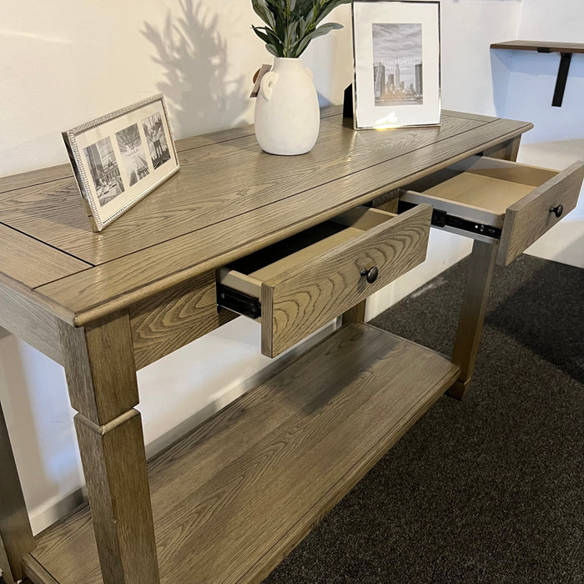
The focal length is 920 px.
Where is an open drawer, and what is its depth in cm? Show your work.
Position in the image: (322, 271)
Endpoints: (230, 309), (429, 223)
Size in pixels = sqrt((429 - 230)**2 + (309 - 223)**2) = 217 px
Actual size ~ 42.9 cm
Distance from the camera = focal length * actual size / size in pixels = 920 * 42.9 / 217 = 181.9 cm
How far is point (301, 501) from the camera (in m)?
2.305
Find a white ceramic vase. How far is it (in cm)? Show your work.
Position in the image: (287, 109)
Endpoints: (286, 155), (289, 58)
Size in pixels = sqrt((289 - 286)**2 + (155 - 58)**2) = 97 px
Actual size ~ 22.6 cm
Distance from the camera = focal length * actual size / size in pixels = 920 * 22.6 / 97 = 214.4 cm
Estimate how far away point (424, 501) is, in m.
2.515
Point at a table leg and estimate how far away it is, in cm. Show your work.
Position in the image: (112, 448)
Endpoints: (94, 323), (132, 583)
Size in pixels = sqrt((132 - 94)**2 + (583 - 323)**2) = 263 px
Actual size ~ 46.3 cm
Distance from the camera = focal length * actual size / size in pixels = 920 * 46.3 / 263 = 162.0 cm
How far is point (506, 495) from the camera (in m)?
2.543
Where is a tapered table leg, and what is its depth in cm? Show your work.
Position in the image: (473, 314)
Endpoints: (458, 397), (485, 244)
Size in pixels = sqrt((485 - 458)**2 + (397 - 244)**2) = 155 px
Actual size ~ 48.1 cm
Distance from the camera = focal length * actual size / size in pixels = 920 * 48.1 / 155 = 285.5 cm
